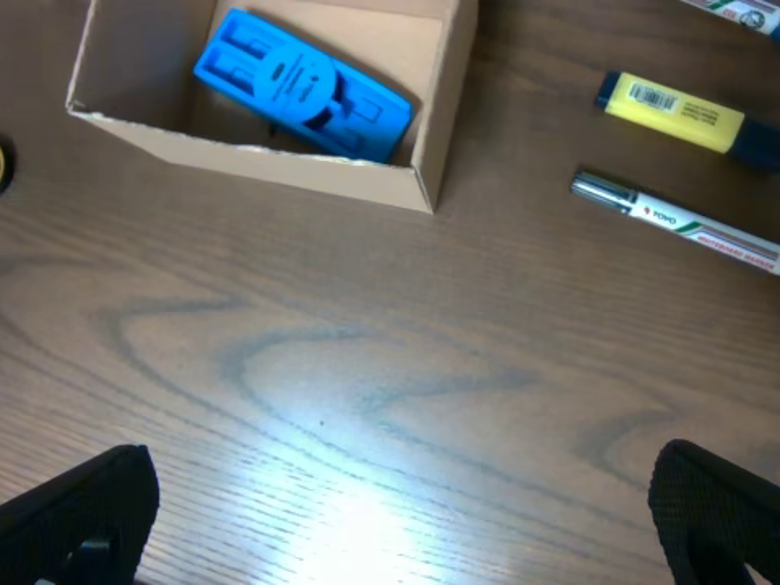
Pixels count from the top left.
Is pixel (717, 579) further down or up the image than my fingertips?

down

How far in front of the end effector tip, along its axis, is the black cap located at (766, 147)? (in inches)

9.4

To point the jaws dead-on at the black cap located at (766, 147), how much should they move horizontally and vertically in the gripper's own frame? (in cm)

21.0 right / 2.1 up

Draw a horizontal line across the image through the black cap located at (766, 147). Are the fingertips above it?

no

